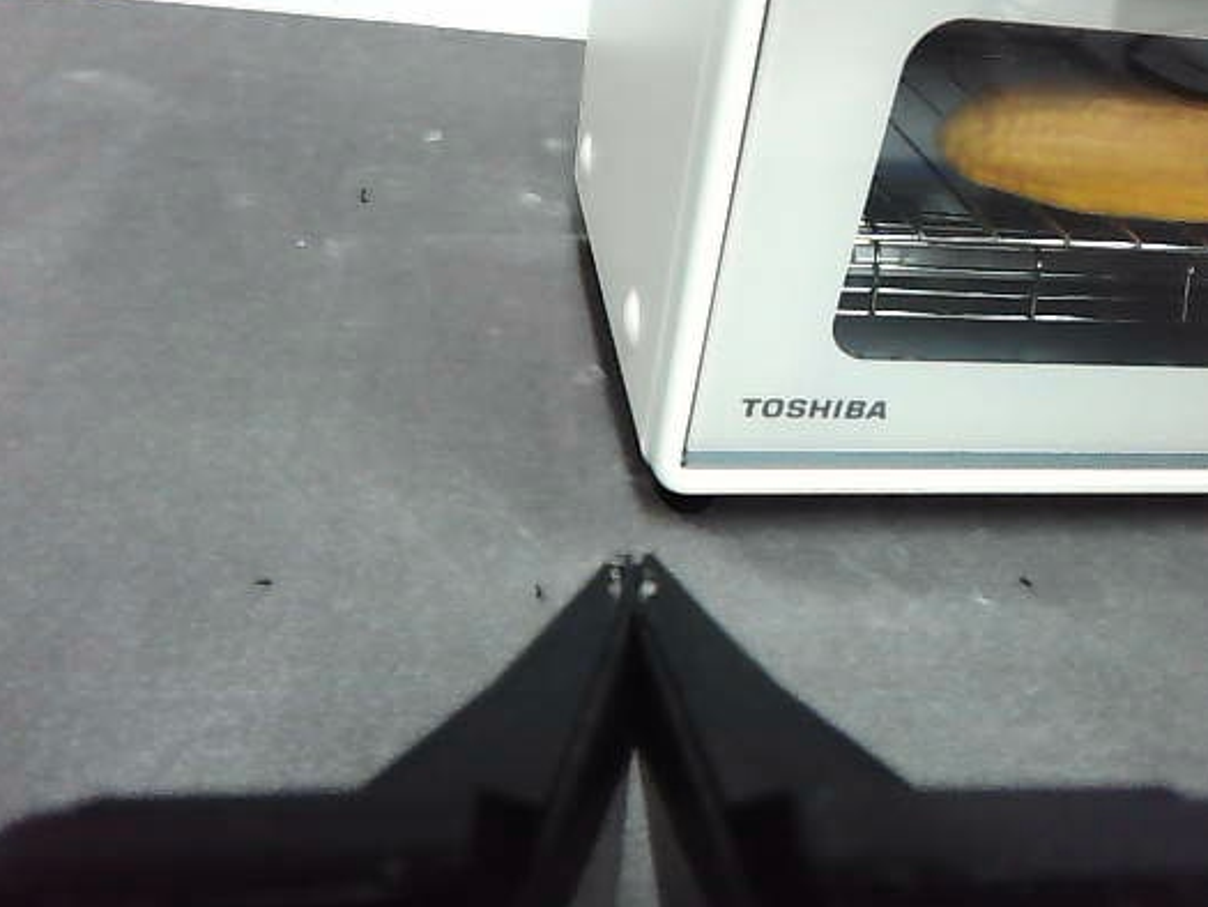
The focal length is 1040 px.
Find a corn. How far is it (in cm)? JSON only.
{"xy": [1156, 157], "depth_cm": 25.4}
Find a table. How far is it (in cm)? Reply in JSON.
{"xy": [222, 353], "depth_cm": 35.9}
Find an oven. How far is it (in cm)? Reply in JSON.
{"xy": [730, 123], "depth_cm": 22.8}
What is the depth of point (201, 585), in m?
0.27
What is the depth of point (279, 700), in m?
0.25
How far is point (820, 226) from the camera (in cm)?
24.8
